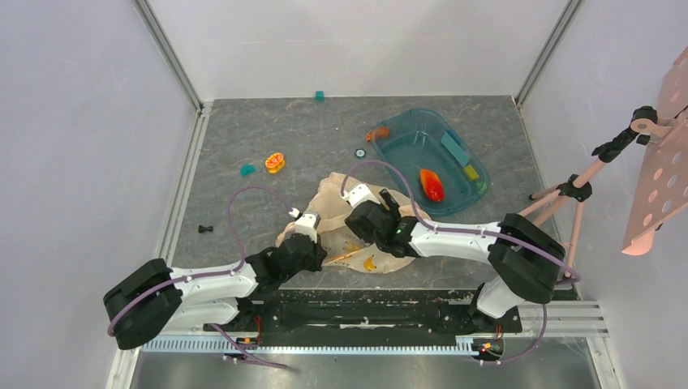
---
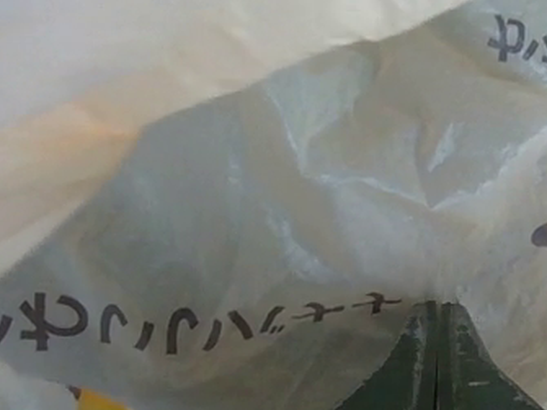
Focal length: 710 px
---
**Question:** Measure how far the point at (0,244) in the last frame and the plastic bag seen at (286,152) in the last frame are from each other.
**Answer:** 5.6cm

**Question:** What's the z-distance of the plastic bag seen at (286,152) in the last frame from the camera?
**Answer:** 14.9cm

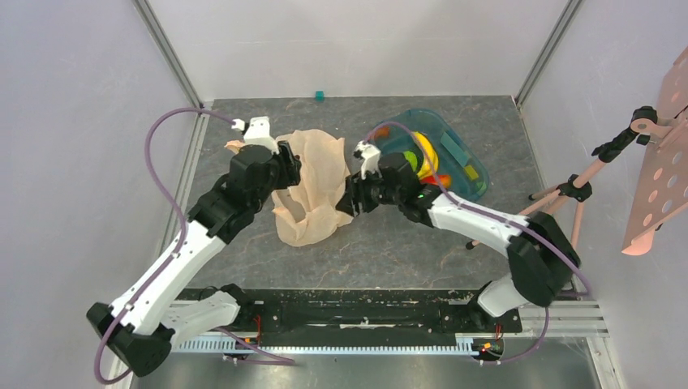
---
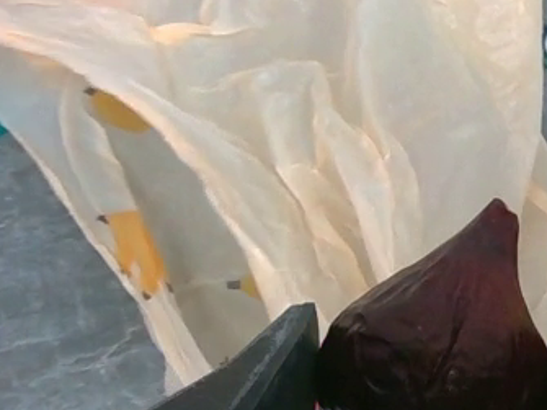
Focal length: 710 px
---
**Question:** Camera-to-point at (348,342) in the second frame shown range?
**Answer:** 14.6cm

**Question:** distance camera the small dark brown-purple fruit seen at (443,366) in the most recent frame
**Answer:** 12.6cm

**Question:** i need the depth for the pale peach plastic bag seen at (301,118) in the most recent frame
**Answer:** 34.6cm

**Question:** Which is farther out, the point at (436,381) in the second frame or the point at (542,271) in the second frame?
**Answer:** the point at (542,271) in the second frame

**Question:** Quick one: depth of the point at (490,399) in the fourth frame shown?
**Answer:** 12.5cm

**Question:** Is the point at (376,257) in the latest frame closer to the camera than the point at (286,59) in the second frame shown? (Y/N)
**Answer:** N

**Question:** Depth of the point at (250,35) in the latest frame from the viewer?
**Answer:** 36.5cm

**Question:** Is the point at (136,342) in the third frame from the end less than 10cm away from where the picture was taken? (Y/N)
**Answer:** N

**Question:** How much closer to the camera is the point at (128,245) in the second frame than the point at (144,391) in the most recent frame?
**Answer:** 25.4cm

